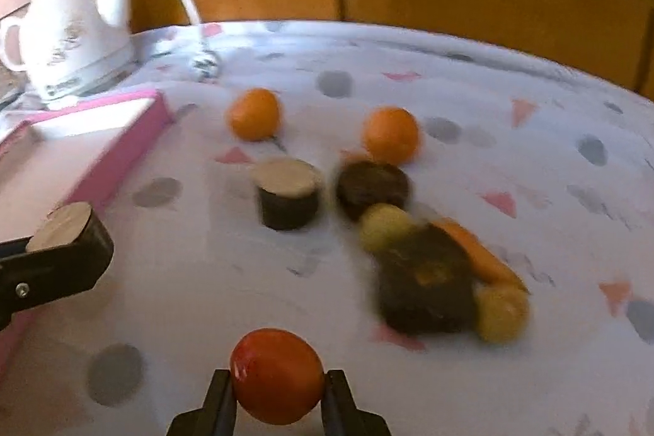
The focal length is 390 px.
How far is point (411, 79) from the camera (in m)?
0.275
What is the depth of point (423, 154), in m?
0.246
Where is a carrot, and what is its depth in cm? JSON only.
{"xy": [487, 268], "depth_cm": 16.7}
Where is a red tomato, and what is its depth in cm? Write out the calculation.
Location: (277, 370)
Edge pixels: (269, 328), (286, 424)
Apparent size = sqrt((286 - 269)^2 + (424 - 328)^2) = 97 px
Actual size: about 3.0 cm
Distance from the camera = focal length * actual size / apparent size = 390 * 3.0 / 97 = 12.1 cm
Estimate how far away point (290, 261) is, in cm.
19.2
